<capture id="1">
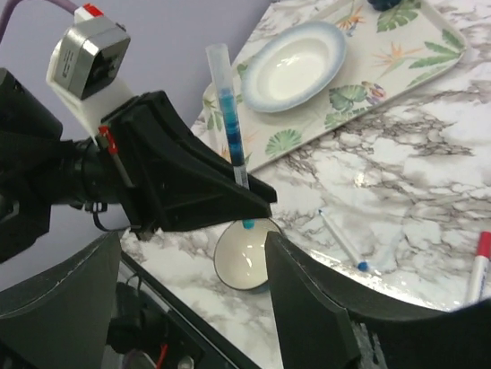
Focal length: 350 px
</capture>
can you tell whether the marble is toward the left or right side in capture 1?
right
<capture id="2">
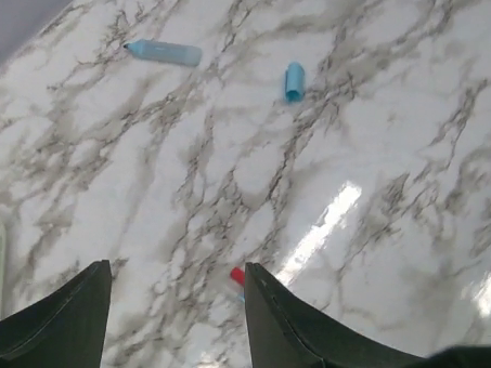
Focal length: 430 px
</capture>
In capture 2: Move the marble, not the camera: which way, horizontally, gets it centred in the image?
left
